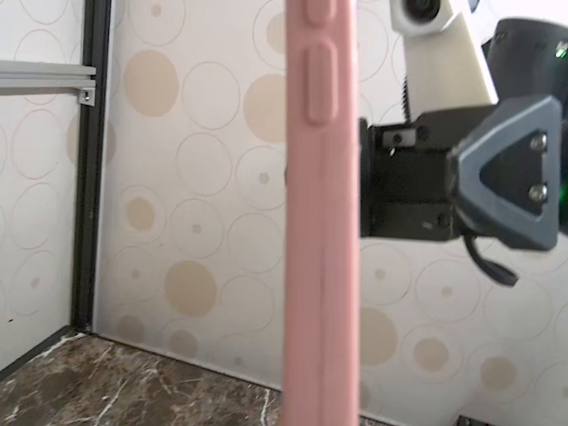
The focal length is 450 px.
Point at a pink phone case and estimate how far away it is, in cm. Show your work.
Position in the image: (321, 350)
Endpoints: (287, 196), (359, 196)
Size in pixels = 359 − 287 = 72 px
Actual size ≈ 1.0 cm
Distance = focal length × actual size ÷ size in pixels = 450 × 1.0 ÷ 72 = 6.2 cm
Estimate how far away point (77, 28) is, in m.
0.75
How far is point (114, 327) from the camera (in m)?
0.89
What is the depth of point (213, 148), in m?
0.78
